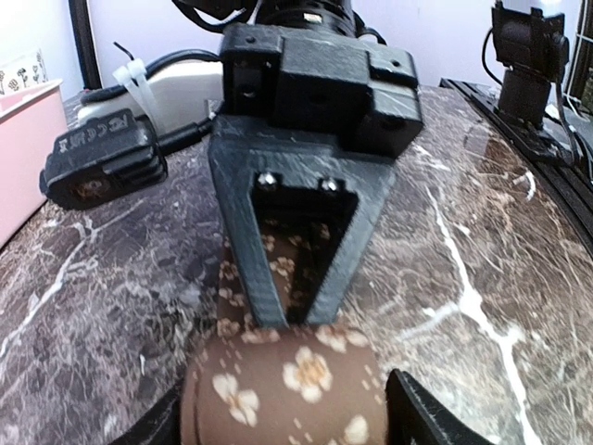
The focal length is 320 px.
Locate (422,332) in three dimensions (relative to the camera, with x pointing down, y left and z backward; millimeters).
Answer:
(46, -57, -122)

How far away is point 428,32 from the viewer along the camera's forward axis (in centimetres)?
44.8

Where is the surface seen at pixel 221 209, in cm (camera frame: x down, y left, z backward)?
(-0.4, 2.1, -10.0)

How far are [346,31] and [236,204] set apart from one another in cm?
9.8

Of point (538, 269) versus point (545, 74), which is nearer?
point (538, 269)

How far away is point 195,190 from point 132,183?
0.294 feet

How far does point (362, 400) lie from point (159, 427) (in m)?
0.049

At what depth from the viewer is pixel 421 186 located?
8.24 inches

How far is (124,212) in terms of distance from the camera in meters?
0.193

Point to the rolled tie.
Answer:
[306, 371]

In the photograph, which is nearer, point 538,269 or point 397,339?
point 397,339

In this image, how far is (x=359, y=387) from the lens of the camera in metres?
0.068

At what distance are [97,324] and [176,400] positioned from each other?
0.258 ft

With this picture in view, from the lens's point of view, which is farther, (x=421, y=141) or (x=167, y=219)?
(x=421, y=141)

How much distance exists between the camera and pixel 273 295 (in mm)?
98

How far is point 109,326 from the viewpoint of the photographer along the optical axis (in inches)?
4.93

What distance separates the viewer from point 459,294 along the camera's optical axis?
136 millimetres

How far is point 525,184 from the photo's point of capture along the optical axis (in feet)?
0.698
